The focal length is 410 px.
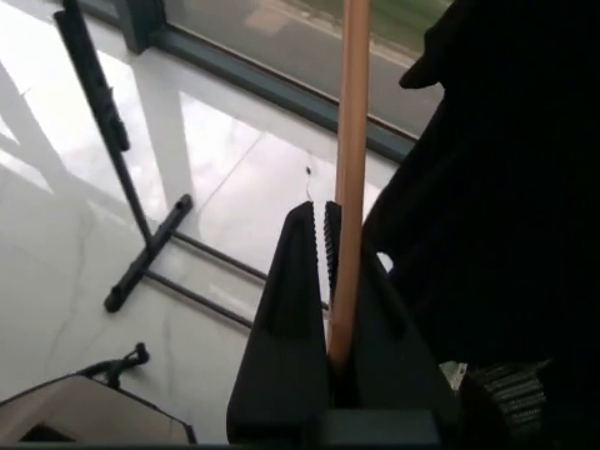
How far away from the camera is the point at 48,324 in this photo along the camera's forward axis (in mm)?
1006

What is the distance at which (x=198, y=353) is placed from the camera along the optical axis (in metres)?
1.030

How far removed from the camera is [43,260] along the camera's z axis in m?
1.065

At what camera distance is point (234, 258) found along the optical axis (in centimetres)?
114.5

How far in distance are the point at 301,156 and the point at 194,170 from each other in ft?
1.122

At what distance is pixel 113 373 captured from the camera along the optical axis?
93.8 centimetres

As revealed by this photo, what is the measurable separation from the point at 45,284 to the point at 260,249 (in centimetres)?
58.3

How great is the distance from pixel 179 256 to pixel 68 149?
0.493 metres

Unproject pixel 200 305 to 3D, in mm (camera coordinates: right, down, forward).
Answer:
(-267, 217, 1080)

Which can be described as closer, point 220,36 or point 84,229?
point 84,229

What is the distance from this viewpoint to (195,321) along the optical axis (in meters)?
1.062

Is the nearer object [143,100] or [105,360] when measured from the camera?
[105,360]

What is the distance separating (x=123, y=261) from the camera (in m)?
1.097

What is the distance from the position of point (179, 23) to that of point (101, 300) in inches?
38.64

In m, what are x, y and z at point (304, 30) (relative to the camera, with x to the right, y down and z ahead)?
(0.013, -0.584, 1.210)

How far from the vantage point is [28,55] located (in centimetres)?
129.6

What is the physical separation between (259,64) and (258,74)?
0.040 metres

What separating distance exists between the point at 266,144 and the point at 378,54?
426 mm

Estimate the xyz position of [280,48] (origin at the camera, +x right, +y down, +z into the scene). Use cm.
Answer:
(-6.2, -57.3, 130.1)

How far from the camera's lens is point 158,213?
3.836 feet
